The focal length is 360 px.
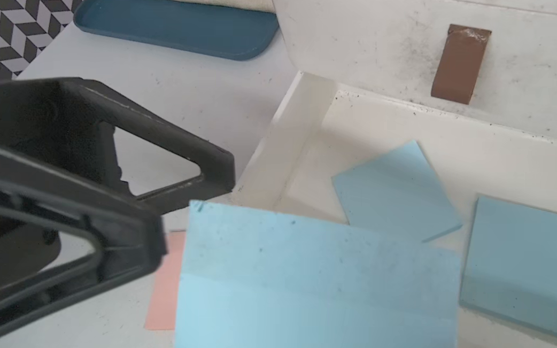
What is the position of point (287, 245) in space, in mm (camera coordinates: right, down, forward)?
(2, 17, 90)

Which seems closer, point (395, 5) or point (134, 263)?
point (134, 263)

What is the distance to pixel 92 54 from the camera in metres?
0.47

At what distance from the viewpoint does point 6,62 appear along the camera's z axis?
498 mm

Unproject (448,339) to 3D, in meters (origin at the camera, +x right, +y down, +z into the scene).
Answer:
(0.044, 0.040, 0.091)

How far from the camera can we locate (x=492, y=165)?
0.28 m

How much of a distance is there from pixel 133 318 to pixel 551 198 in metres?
0.34

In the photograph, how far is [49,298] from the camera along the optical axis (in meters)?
0.10

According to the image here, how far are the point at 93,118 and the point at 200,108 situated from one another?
0.775 feet

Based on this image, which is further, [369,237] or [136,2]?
[136,2]

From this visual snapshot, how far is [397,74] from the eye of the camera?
8.59 inches

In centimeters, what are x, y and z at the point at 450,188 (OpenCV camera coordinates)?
(13.7, 1.1, 28.2)

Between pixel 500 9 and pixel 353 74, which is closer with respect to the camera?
pixel 500 9

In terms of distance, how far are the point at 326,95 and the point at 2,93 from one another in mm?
248

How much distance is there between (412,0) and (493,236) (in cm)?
17.2

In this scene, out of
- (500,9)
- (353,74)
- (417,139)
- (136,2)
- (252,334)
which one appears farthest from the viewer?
(136,2)

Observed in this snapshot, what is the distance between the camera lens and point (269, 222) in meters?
0.09

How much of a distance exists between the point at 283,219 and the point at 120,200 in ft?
0.14

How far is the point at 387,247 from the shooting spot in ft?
0.31

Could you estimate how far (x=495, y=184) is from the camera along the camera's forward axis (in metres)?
0.28

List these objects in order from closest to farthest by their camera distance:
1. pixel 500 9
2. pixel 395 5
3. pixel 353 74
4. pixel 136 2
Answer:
pixel 500 9
pixel 395 5
pixel 353 74
pixel 136 2

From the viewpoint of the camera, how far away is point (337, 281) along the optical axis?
3.48 inches

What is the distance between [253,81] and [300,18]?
16.6 cm
